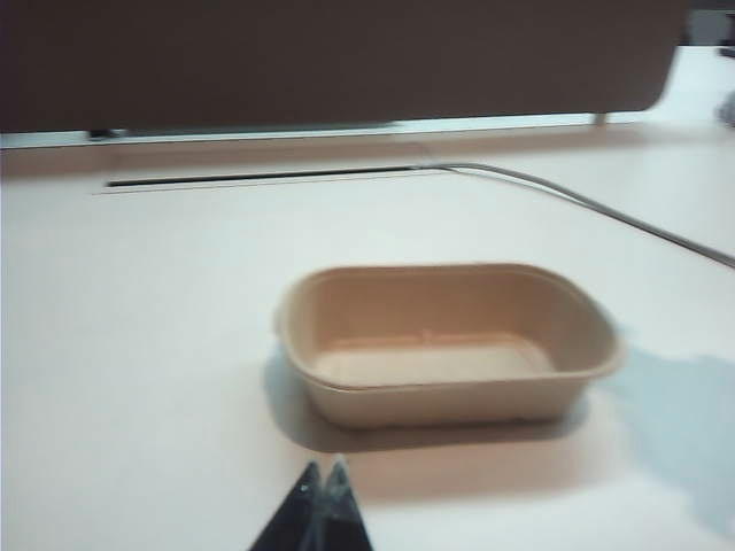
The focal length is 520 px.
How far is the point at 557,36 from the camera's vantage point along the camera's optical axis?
26.65 inches

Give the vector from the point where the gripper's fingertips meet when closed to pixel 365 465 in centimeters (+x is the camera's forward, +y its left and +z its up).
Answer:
(17.1, -0.3, -5.8)

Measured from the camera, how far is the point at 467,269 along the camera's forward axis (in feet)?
1.10

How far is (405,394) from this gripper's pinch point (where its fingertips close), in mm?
161

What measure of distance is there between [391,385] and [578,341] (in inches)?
5.20

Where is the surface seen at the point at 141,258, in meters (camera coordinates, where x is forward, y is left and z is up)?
(0.426, 0.192, 0.015)

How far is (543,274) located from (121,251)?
13.16 inches

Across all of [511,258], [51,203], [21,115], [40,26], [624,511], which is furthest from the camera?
[21,115]

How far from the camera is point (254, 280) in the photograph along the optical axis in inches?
16.00

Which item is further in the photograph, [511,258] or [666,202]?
[666,202]

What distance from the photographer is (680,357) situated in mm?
349

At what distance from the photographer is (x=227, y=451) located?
10.61 inches

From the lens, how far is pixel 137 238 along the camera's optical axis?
45.4 cm

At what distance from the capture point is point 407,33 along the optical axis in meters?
0.63

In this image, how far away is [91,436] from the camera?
0.27 m

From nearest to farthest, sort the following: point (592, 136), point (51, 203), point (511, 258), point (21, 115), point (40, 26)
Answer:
point (511, 258) → point (51, 203) → point (40, 26) → point (21, 115) → point (592, 136)

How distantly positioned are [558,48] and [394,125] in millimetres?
235

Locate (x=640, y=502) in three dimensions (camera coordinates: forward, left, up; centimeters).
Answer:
(25.5, -12.8, -11.0)

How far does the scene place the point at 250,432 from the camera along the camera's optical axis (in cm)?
28.1

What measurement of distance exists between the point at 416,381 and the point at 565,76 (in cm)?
61.3

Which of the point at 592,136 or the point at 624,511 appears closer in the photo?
the point at 624,511

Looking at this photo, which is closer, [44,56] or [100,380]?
[100,380]

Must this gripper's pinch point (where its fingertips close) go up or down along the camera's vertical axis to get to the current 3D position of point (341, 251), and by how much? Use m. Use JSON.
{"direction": "up", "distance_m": 0.059}

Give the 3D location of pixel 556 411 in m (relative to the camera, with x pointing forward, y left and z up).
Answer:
(0.288, -0.099, -0.074)

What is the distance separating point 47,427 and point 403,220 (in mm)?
331

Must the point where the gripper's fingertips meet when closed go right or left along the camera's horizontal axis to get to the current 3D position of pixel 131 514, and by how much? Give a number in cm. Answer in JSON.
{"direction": "left", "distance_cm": 10.3}

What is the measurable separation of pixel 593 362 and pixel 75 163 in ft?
1.90
